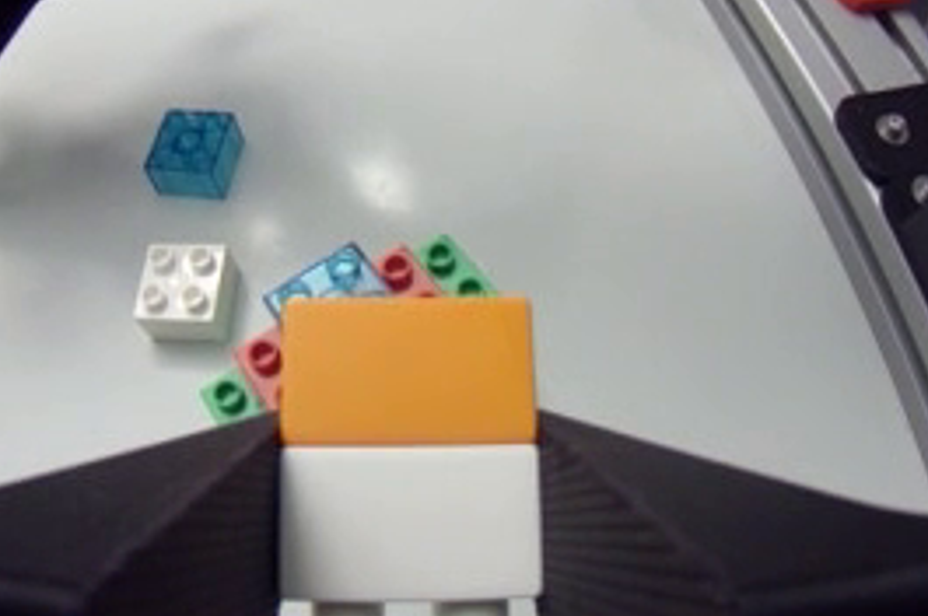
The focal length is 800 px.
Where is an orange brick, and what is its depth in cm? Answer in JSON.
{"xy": [414, 365], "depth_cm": 9.6}
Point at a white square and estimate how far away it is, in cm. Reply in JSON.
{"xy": [187, 281], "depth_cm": 28.1}
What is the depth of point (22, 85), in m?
0.37
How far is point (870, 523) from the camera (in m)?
0.05
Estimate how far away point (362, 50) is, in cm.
36.1
